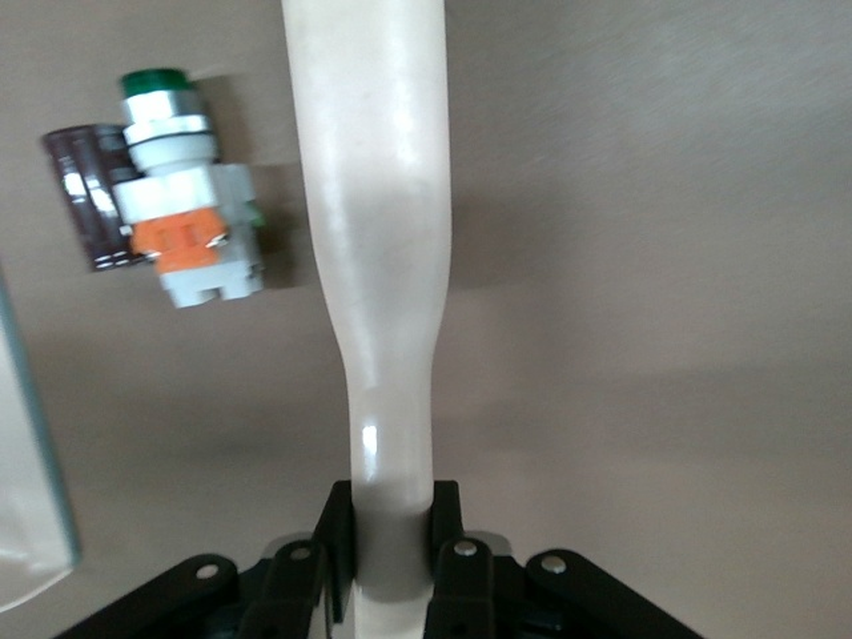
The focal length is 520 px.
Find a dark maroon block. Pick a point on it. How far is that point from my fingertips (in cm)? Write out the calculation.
Where the fingertips would meet: pixel (395, 509), depth ≈ 16.4 cm
Dark maroon block: pixel (85, 197), depth ≈ 19.0 cm
Forward = object depth - fingertip depth = 19.0 - 16.4 = 2.6 cm
Right of the fingertips ≈ -11.7 cm
Down from the fingertips ≈ -10.6 cm
Distance = sqrt(forward^2 + right^2 + down^2) = sqrt(2.6^2 + (-11.7)^2 + (-10.6)^2) = 16.0 cm
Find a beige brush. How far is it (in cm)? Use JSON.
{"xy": [380, 200], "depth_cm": 12.9}
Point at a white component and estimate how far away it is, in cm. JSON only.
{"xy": [180, 213], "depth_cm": 18.2}
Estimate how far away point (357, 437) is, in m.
0.14
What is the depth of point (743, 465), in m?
0.20
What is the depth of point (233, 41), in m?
0.19
